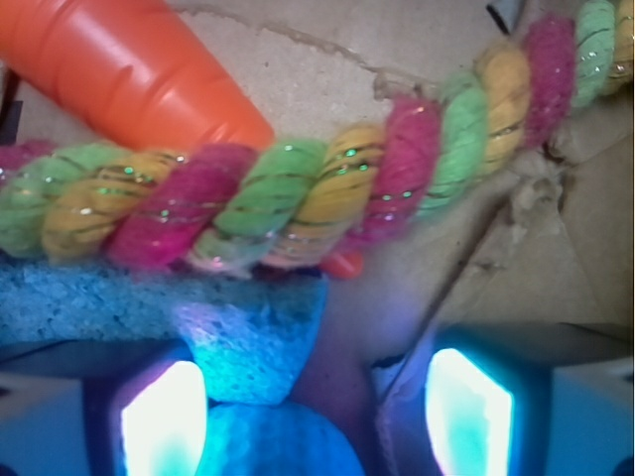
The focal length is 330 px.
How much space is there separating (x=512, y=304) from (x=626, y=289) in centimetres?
2.8

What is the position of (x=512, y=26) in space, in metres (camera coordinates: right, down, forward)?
(0.044, -0.045, 0.062)

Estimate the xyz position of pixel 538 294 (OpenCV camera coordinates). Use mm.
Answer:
(49, 11, 65)

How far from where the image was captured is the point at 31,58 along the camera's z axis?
0.151 ft

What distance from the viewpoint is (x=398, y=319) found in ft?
0.220

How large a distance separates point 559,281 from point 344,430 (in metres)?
0.055

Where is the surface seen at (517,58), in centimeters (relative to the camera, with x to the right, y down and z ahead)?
(3.4, -2.9, 4.8)

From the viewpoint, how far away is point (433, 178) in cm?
4.9

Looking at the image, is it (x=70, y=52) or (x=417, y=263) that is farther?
(x=417, y=263)

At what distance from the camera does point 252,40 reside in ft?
0.208

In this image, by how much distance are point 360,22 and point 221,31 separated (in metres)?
0.028

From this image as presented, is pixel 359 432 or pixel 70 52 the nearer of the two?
pixel 70 52

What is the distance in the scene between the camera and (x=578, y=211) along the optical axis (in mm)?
63

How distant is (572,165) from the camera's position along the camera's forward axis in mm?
62

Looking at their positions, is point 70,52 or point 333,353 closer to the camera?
point 70,52

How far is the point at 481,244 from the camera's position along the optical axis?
0.061m

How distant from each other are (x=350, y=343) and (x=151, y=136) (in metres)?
0.053

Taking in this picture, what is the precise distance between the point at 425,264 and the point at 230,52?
58mm

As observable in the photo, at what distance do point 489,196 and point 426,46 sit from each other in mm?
33

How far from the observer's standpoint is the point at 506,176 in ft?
0.209

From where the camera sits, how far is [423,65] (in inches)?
2.54
